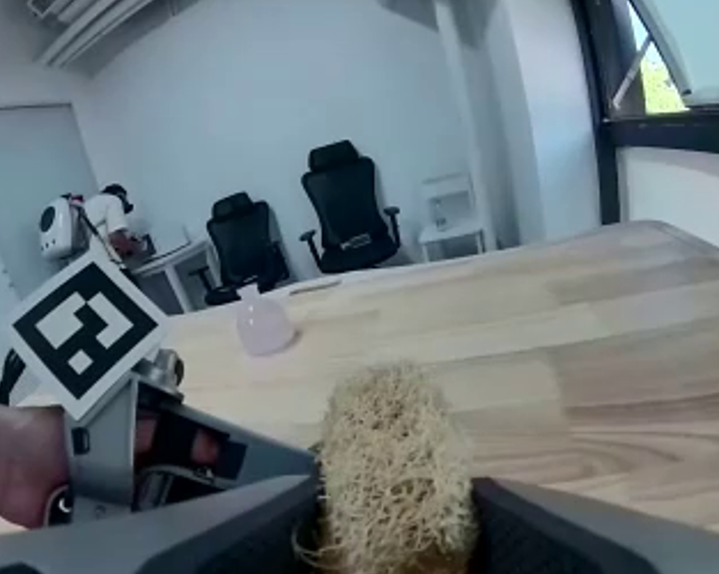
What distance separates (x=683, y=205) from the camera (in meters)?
0.768

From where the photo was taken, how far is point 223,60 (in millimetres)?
2345

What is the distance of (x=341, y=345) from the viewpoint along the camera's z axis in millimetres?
433

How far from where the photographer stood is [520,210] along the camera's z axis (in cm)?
178.9

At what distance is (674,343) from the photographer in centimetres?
23.4

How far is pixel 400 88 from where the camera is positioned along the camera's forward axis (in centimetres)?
217.6

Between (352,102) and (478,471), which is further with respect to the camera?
(352,102)

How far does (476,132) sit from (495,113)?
0.556 feet

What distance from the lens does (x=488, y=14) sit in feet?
4.496

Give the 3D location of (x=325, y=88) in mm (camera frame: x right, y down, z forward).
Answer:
(-262, -1393, 2284)

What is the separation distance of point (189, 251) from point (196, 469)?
2.862m

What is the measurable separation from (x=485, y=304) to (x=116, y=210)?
3.152 metres

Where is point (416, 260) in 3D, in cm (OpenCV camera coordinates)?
(42.5, -20.0, 254.9)

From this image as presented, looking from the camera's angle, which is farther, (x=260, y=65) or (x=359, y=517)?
(x=260, y=65)

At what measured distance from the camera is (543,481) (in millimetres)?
176

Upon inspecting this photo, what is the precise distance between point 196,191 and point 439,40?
2166 millimetres

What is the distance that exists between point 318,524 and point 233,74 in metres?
2.985

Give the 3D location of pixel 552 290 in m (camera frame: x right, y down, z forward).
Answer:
(0.244, 0.002, 0.398)

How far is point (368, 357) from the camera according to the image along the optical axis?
38.5cm

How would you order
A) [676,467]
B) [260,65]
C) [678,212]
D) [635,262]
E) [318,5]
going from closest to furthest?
1. [676,467]
2. [635,262]
3. [678,212]
4. [318,5]
5. [260,65]

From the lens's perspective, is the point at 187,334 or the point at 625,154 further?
the point at 625,154

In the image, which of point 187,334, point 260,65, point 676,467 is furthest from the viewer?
point 260,65

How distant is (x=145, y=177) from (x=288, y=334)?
122.15 inches
